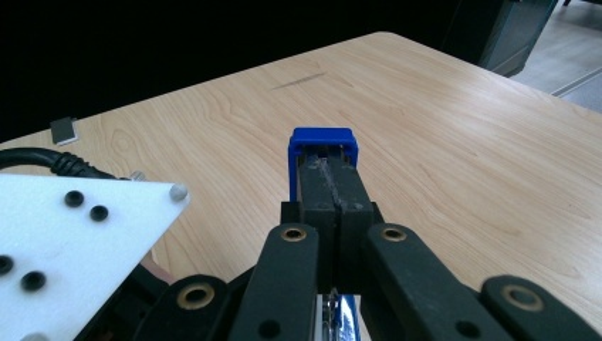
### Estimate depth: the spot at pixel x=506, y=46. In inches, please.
53.7 inches from the camera.

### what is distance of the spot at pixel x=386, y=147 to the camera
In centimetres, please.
Somewhere near 31.7 centimetres.

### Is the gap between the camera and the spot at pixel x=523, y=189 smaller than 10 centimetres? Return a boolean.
false

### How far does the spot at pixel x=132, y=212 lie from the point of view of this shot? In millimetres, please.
That's 89 millimetres.

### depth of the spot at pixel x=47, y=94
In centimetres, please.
53.9 centimetres or so.

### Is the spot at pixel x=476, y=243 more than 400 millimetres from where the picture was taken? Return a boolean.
false

